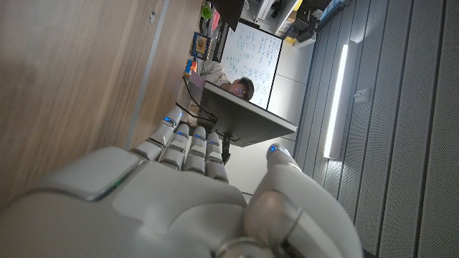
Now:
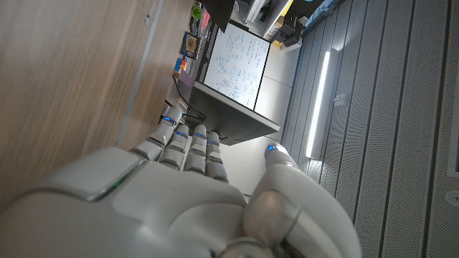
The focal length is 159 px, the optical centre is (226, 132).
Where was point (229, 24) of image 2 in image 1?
[239, 23]
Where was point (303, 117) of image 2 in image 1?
[319, 115]
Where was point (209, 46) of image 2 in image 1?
[219, 46]
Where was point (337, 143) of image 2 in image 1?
[359, 142]
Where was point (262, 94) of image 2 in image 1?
[275, 93]
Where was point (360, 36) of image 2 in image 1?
[383, 25]
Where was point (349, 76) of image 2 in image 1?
[371, 69]
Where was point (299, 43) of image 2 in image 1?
[313, 38]
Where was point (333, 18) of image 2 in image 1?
[351, 9]
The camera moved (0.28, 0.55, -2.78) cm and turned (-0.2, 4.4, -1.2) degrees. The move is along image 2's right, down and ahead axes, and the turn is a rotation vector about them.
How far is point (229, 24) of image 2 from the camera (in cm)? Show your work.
In image 1: (239, 23)
Lens distortion: small, but non-square pixels can throw off triangulation
Depth by eye ≈ 213.2 cm
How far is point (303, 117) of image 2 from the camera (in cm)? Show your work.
In image 1: (319, 115)
Lens distortion: small
Without the rotation = (319, 115) rotated by (0.2, -4.4, 1.2) degrees = (304, 117)
Disparity in x = 304 − 303 = 1 px, too small to triangulate
Depth by eye ≈ 231.3 cm
